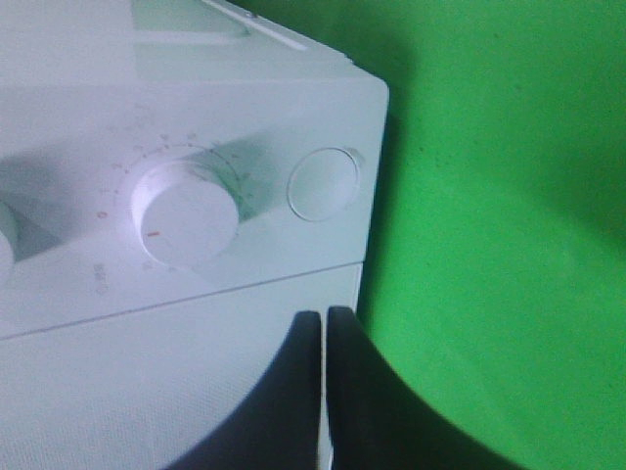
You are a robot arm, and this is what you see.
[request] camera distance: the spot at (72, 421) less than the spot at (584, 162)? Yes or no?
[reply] No.
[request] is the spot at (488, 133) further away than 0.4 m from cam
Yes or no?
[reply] No.
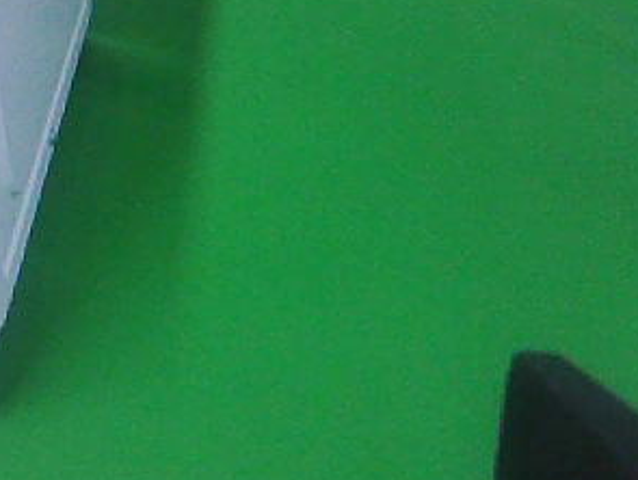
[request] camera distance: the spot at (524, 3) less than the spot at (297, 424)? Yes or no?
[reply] No.
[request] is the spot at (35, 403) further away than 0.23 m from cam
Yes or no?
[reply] Yes.
